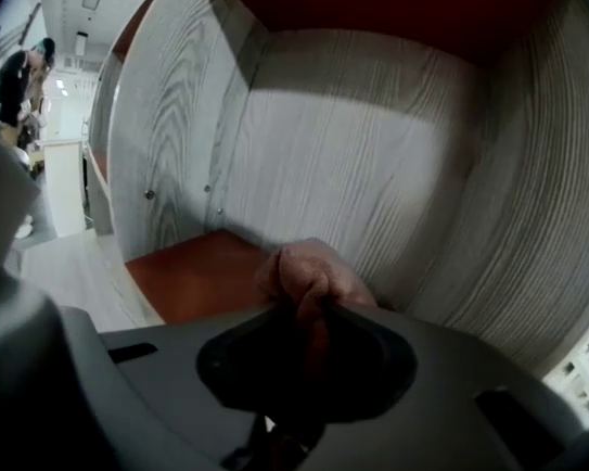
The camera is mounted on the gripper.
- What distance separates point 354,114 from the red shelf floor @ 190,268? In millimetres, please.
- Approx. 213 millimetres.
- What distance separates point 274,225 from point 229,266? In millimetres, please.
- Approx. 68 millimetres.
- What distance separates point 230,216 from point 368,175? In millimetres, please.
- Approx. 178 millimetres.
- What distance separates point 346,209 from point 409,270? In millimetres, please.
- Approx. 87 millimetres.
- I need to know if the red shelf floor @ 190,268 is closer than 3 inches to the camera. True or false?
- False.
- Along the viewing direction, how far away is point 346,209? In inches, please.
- Approx. 5.9 inches.
